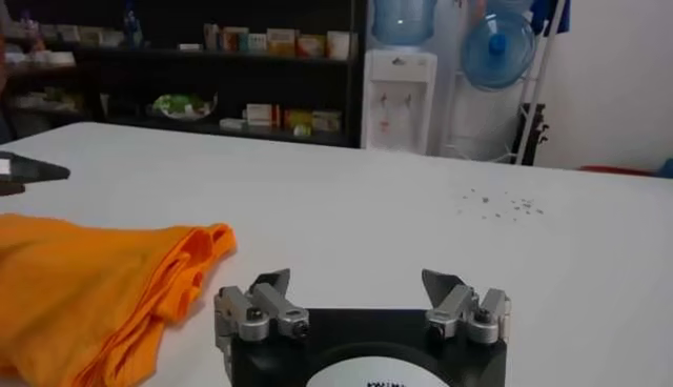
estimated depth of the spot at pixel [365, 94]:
1.488 m.
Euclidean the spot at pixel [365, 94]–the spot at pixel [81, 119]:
1.733 m.
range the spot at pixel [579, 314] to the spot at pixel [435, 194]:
0.238 m.
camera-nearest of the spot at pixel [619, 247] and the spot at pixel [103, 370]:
The spot at pixel [103, 370].
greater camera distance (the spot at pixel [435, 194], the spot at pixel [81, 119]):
The spot at pixel [81, 119].
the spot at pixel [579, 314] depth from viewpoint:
0.303 m.
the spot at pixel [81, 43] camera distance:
1.862 m.
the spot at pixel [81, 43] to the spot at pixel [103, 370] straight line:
2.265 m.
